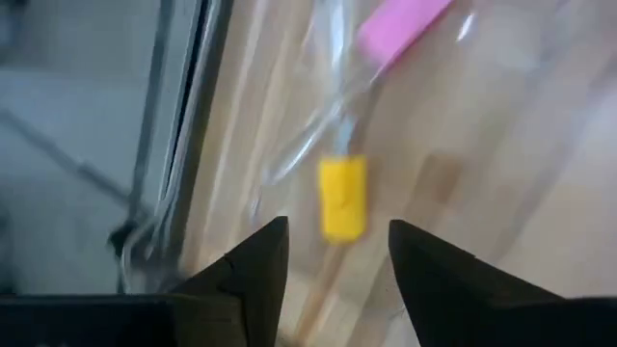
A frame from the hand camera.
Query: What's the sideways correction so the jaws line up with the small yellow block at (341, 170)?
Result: 0.010 meters right.
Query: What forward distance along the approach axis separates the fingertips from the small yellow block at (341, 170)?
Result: 0.104 meters.
